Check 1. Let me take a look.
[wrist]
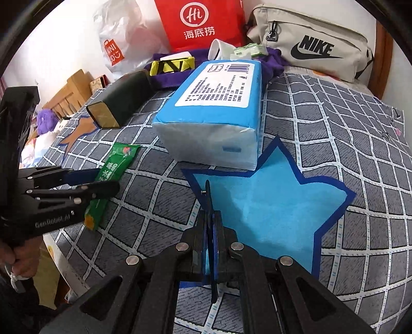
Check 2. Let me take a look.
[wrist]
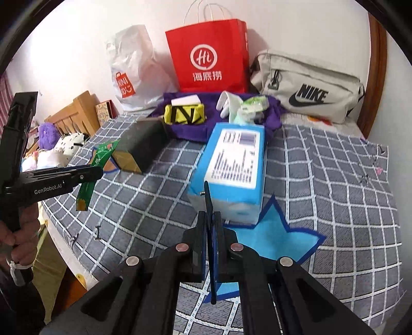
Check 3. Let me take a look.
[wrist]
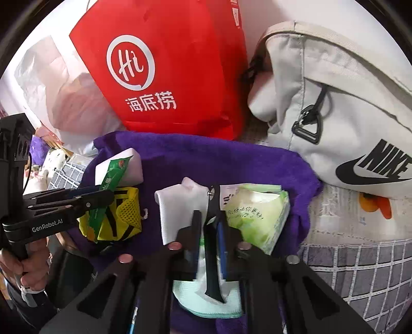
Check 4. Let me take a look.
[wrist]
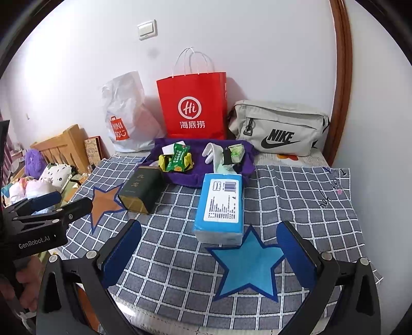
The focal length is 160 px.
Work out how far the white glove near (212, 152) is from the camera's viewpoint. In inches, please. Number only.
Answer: 19.0
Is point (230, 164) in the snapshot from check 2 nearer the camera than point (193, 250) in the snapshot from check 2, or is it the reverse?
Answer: point (193, 250) in the snapshot from check 2
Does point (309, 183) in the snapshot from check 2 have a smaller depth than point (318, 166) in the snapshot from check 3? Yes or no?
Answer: no
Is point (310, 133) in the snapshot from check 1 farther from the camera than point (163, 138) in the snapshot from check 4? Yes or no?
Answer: no
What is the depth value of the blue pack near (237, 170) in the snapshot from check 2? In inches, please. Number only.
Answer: 7.8
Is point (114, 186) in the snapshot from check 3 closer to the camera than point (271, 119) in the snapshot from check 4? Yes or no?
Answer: yes
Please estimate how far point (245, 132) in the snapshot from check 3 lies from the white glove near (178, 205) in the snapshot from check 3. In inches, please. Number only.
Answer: 6.6
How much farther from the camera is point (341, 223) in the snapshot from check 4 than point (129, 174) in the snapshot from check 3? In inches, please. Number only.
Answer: 3.2
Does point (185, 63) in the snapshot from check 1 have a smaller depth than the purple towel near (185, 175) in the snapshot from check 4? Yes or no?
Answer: yes
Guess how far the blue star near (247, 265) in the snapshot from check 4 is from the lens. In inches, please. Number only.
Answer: 10.0
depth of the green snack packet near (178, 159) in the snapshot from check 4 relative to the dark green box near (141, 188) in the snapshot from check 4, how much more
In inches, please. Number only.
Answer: 4.9
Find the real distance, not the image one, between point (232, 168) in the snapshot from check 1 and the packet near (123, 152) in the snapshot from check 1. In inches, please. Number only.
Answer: 5.6
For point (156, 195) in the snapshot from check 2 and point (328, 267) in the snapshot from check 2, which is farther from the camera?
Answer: point (156, 195) in the snapshot from check 2
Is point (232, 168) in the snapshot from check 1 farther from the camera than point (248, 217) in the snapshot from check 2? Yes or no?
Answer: no
